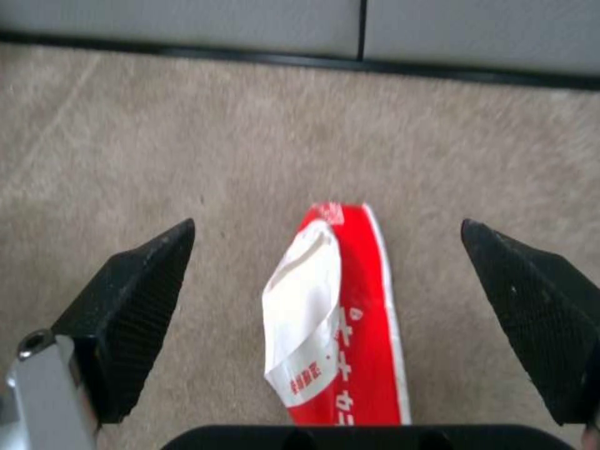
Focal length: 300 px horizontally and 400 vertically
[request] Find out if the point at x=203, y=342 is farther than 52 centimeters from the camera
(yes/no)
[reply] No.
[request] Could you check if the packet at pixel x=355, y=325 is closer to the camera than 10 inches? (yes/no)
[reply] Yes.
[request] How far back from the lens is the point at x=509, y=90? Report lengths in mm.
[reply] About 307 millimeters.
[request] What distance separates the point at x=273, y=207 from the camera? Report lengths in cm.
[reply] About 28 centimeters.
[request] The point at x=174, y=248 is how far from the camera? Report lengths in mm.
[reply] About 101 millimeters.
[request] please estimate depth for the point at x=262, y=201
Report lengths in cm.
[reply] About 28 centimeters.
